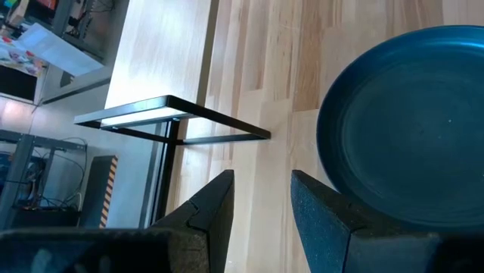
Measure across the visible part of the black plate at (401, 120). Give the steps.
True span ~ 18.5 cm
Edge pixels: (400, 36), (400, 219)
Span in pixels = 219 - 36 = 183 px
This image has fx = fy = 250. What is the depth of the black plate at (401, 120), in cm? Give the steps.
Distance = focal length * true span / span in pixels = 250 * 18.5 / 183 = 25.3 cm
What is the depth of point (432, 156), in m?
0.23
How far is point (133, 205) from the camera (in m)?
1.98
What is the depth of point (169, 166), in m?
0.46
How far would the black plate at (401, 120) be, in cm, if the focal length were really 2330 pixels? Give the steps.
Distance = focal length * true span / span in pixels = 2330 * 18.5 / 183 = 235.5 cm
